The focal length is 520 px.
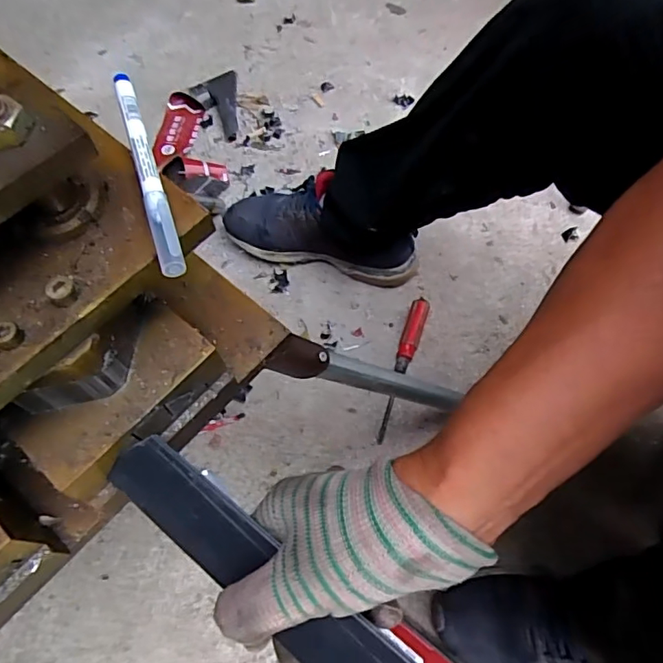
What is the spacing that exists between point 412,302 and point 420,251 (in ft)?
0.320

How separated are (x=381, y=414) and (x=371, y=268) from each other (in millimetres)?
206

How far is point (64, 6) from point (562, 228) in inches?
40.71

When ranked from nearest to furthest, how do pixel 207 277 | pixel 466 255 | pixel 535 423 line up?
pixel 535 423 → pixel 207 277 → pixel 466 255

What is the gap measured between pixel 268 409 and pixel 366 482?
450 millimetres

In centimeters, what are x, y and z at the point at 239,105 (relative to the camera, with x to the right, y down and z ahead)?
(-16.1, -39.5, 91.8)

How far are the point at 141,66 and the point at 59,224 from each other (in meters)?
0.881

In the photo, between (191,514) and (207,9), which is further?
(207,9)

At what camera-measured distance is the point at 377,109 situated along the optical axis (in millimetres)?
924

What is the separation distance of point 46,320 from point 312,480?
0.148m

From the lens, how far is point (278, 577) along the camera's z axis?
9.03 inches

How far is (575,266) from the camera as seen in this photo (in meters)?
0.265

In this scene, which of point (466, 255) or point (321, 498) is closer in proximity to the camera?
point (321, 498)

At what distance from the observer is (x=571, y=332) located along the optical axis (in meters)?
0.239

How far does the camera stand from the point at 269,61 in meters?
0.974

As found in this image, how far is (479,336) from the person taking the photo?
0.715 metres

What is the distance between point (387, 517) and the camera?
0.224 meters

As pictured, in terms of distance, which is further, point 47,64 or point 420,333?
point 47,64

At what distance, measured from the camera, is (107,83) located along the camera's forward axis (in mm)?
946

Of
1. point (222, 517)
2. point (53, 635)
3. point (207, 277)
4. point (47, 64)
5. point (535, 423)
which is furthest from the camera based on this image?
point (47, 64)

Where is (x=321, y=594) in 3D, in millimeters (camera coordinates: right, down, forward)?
(-4, 112, 220)

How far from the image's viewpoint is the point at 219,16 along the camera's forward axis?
1034 millimetres

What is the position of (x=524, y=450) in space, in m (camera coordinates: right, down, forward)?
(0.085, 0.052, 0.228)
